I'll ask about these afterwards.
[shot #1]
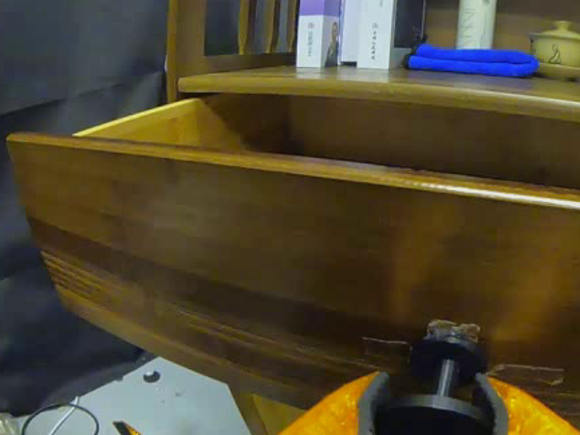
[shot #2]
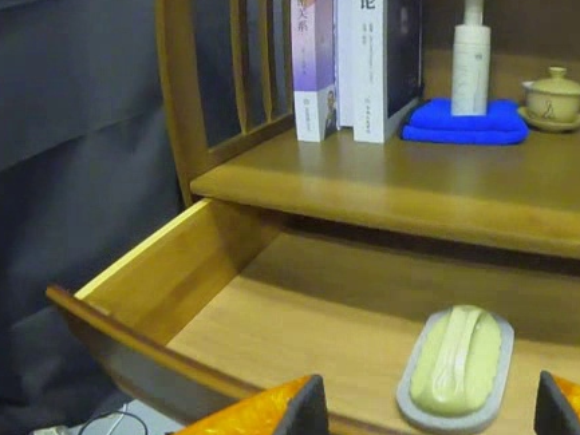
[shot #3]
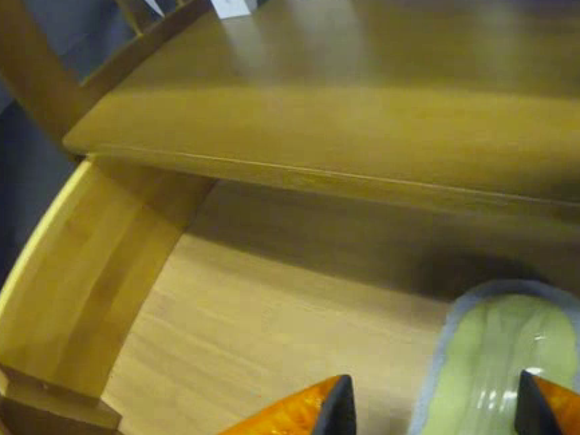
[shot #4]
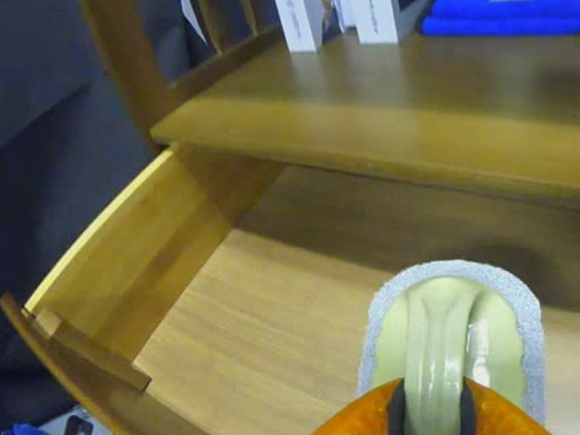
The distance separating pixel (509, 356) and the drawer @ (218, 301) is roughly 24.2 cm.
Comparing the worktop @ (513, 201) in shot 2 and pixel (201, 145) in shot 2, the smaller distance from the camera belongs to the worktop @ (513, 201) in shot 2.
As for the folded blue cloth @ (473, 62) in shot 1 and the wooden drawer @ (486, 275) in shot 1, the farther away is the folded blue cloth.
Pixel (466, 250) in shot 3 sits 22.9 cm from the camera.
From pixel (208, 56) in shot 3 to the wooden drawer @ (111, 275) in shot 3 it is 16.9 cm.
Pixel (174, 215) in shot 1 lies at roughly 17.6 cm from the camera.
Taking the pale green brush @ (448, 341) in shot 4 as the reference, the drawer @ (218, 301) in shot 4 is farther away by 20.3 cm.
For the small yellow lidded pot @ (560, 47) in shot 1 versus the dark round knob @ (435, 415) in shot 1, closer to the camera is the dark round knob.
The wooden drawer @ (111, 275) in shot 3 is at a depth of 28.2 cm.
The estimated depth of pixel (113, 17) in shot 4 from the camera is 26.7 cm.
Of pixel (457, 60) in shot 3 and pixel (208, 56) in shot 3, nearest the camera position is pixel (457, 60) in shot 3.
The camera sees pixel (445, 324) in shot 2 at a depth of 30.2 cm.
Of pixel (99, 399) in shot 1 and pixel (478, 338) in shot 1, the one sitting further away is pixel (99, 399) in shot 1.
